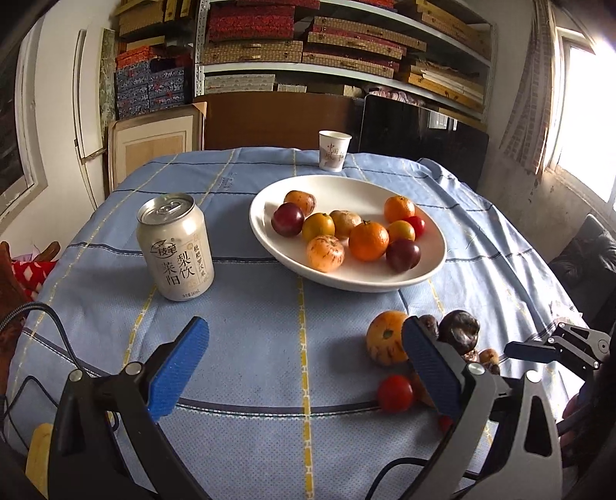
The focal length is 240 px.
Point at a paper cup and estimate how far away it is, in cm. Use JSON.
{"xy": [332, 143], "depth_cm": 46.4}
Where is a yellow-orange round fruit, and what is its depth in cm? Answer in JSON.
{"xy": [384, 337], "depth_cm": 17.1}
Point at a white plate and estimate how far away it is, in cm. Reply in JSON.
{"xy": [334, 193], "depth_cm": 38.6}
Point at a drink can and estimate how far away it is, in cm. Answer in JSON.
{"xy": [172, 235], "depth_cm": 16.4}
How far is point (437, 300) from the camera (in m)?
0.241
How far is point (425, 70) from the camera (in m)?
0.965
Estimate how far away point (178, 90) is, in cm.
99.3
